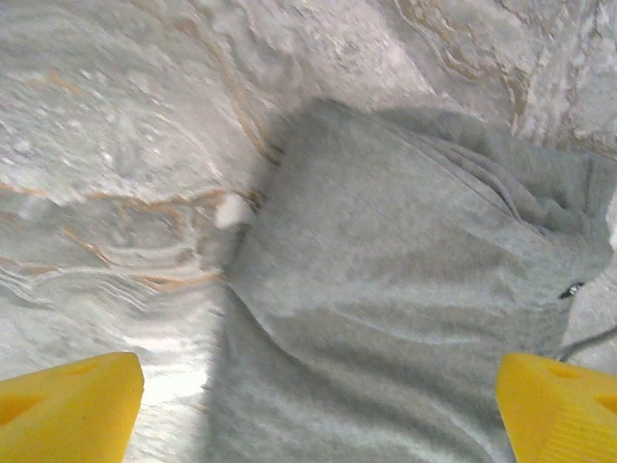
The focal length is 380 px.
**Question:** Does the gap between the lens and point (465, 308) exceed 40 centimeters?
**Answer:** no

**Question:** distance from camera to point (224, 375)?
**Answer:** about 19.5 centimeters

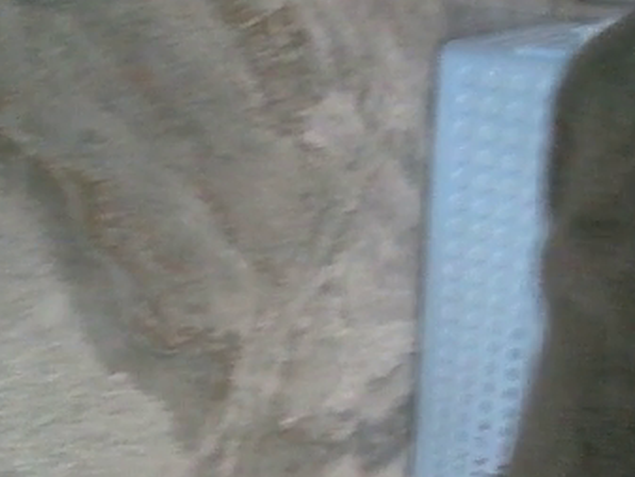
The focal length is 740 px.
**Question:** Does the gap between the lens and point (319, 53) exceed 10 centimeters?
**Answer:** yes

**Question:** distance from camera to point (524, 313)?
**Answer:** about 43.0 centimeters

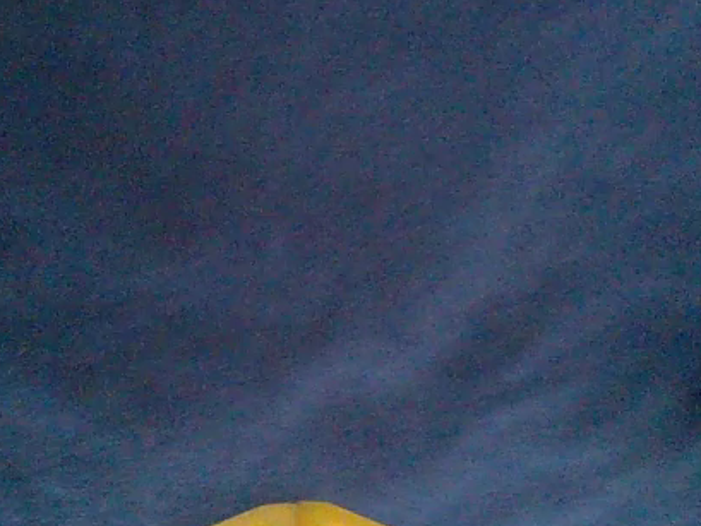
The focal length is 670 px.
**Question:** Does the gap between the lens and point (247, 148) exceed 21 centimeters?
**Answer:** no

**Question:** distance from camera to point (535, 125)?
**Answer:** about 14.7 centimeters

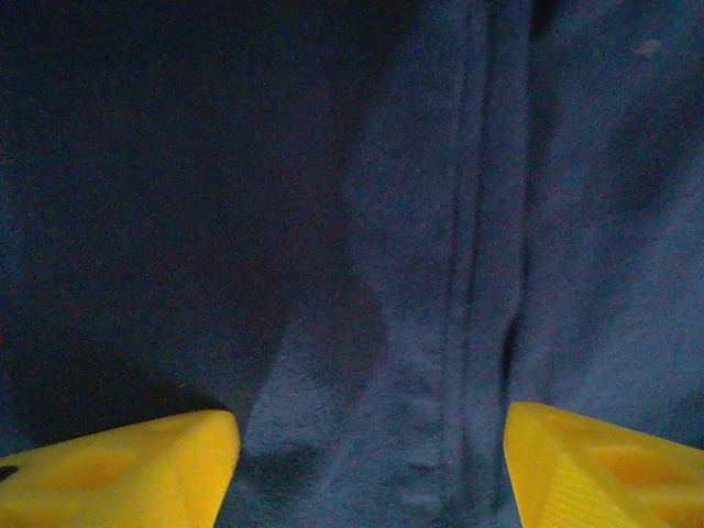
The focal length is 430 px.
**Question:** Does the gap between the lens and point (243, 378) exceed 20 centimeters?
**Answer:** no

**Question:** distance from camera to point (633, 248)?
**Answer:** about 10.2 centimeters

